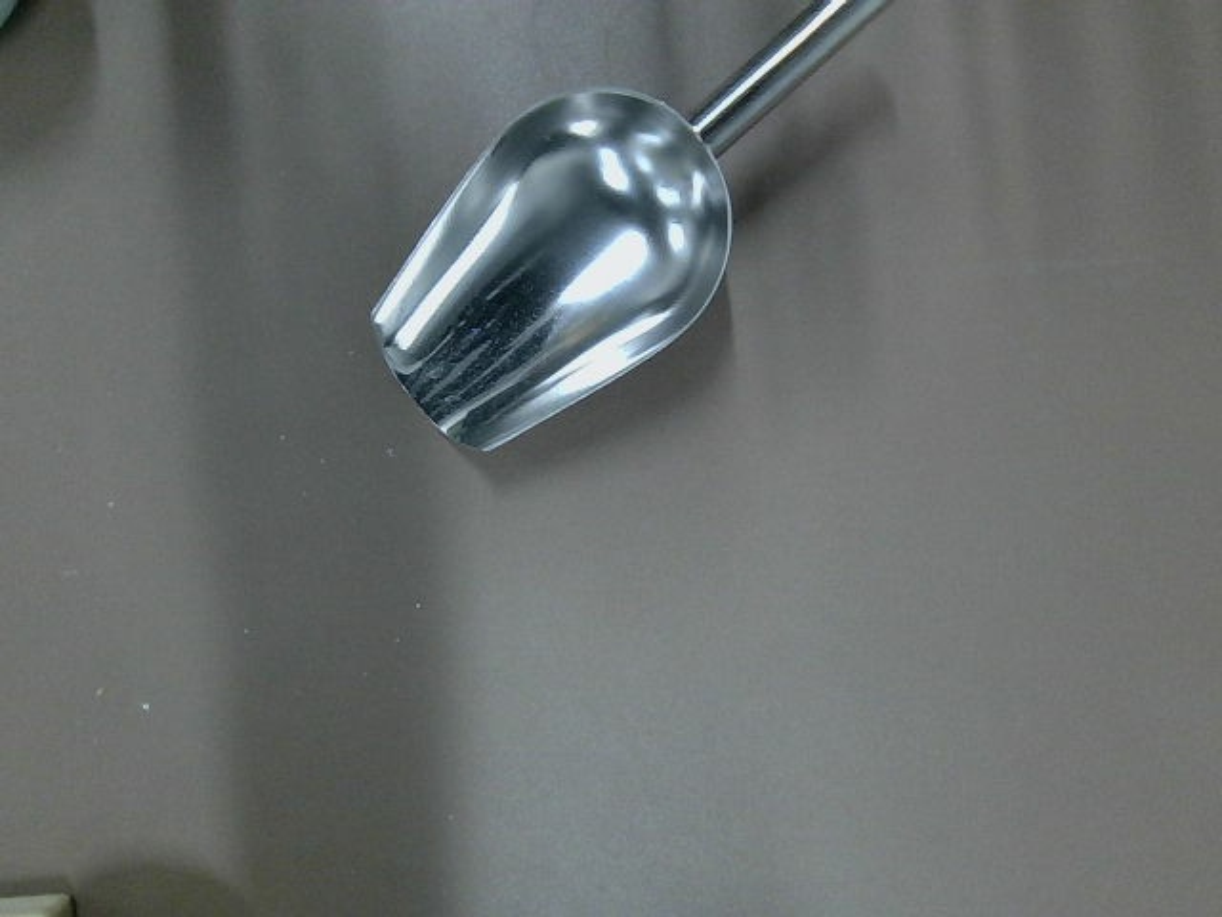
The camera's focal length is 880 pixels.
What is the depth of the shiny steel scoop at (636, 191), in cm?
31.1
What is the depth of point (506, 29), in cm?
35.2
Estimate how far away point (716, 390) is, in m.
0.352
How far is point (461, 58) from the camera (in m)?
0.352
